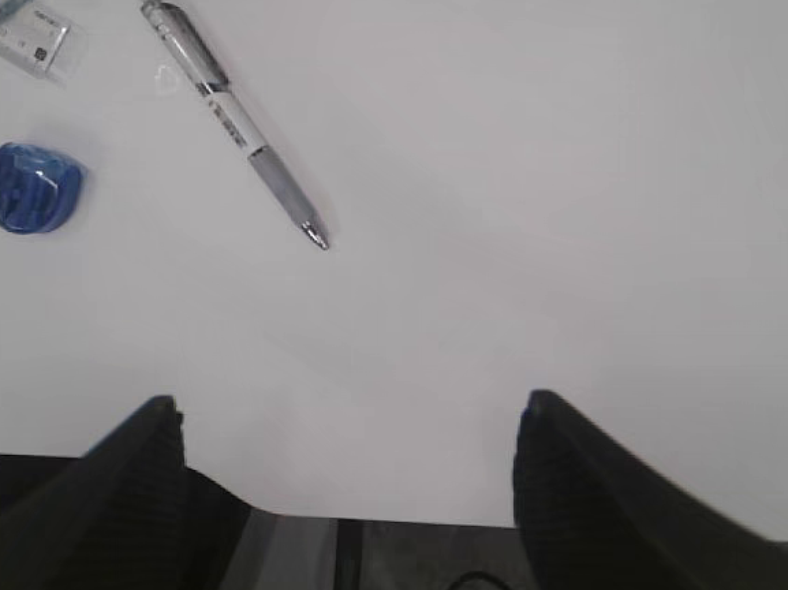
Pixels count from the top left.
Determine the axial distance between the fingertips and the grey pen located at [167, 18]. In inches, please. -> 9.1 inches.
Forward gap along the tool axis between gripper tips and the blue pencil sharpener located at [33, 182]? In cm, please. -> Approx. 20.4 centimetres.
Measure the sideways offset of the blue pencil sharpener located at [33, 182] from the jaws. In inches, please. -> Just about 5.5 inches to the left.
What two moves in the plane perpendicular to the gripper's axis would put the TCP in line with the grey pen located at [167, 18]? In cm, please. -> Go 7.8 centimetres to the left and 5.1 centimetres up.
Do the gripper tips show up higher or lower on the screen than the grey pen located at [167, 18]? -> The gripper tips are lower in the image.
